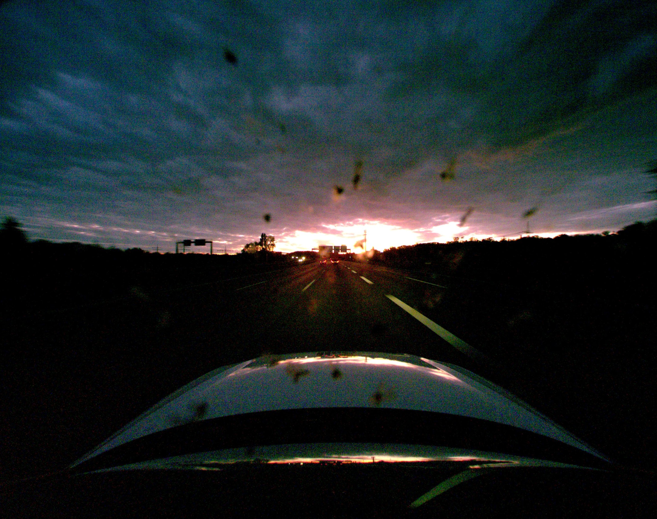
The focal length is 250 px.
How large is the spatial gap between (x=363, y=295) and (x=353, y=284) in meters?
4.34

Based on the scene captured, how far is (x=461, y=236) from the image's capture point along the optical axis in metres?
69.9

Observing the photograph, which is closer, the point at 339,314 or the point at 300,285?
the point at 339,314

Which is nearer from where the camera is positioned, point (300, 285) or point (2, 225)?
point (300, 285)

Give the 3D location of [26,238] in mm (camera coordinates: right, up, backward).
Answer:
(-54318, 3423, -43577)

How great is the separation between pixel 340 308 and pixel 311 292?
3.94 metres

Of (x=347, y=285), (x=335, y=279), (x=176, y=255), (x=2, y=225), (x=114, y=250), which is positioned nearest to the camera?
(x=347, y=285)

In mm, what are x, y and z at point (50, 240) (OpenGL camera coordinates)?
(-54696, 3311, -47590)

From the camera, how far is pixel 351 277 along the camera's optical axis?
65.0ft

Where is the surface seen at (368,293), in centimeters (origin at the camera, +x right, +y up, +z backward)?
(152, -150, -1044)

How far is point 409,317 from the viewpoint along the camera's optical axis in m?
6.16

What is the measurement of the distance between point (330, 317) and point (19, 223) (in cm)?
6724

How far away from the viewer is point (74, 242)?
50.0 meters

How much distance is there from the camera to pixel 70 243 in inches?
1943

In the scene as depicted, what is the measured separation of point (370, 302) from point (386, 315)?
199 cm

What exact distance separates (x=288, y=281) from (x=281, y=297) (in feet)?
26.2

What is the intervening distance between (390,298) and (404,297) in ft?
1.98

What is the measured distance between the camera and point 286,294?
1082 cm

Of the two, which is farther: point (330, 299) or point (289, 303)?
point (330, 299)

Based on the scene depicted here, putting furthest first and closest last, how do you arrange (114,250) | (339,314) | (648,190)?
(114,250)
(648,190)
(339,314)

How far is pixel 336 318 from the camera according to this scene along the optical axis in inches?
243

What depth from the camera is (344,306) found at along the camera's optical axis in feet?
25.6

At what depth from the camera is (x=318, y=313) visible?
269 inches
